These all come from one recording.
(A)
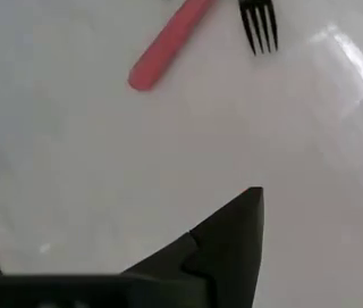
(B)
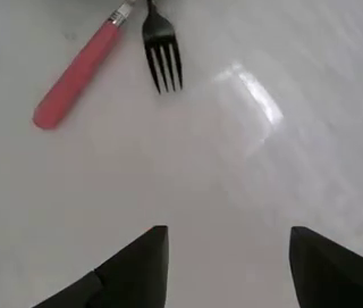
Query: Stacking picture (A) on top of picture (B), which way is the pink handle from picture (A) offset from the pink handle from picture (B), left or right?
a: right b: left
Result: a: right
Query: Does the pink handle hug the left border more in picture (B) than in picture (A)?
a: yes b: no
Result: a: yes
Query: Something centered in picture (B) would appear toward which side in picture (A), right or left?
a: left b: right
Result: b: right
